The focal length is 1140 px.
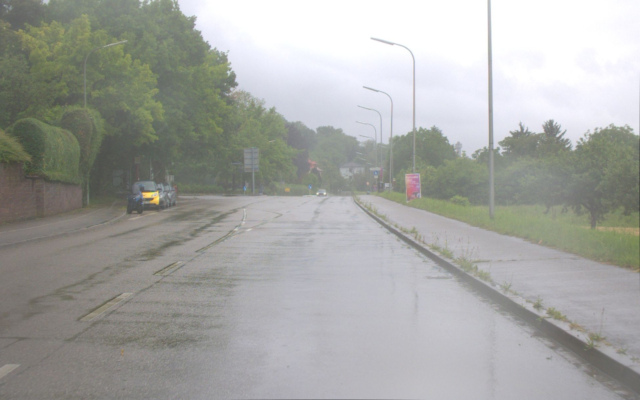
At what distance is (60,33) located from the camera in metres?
64.8

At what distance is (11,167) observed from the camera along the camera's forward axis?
35.7m

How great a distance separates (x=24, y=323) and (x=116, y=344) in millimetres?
2020

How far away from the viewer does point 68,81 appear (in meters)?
54.4

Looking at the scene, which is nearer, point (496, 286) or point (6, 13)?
point (496, 286)

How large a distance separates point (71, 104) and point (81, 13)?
10.4 metres

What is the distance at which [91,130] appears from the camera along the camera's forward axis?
5584 cm

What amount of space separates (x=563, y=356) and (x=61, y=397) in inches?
180

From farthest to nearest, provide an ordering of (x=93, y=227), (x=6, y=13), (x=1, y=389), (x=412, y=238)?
(x=6, y=13) → (x=93, y=227) → (x=412, y=238) → (x=1, y=389)

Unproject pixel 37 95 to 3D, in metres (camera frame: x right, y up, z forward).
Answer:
(-13.11, 4.67, 53.43)

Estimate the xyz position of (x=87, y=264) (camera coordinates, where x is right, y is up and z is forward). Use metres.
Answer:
(-3.98, -1.17, 19.73)

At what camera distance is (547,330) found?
38.3ft

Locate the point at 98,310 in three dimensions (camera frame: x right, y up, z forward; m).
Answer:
(-2.55, -1.33, 13.31)

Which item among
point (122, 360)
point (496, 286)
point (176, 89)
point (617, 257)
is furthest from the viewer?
point (176, 89)

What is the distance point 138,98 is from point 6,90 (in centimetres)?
1246

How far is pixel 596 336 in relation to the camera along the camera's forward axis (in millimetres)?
10342

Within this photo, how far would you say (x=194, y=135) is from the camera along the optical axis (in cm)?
7606

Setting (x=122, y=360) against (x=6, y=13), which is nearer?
(x=122, y=360)

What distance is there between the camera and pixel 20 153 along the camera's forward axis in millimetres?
35938

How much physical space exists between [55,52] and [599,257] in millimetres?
47321

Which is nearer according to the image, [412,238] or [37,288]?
[37,288]

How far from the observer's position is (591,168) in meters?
71.7

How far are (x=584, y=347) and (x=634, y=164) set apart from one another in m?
53.8
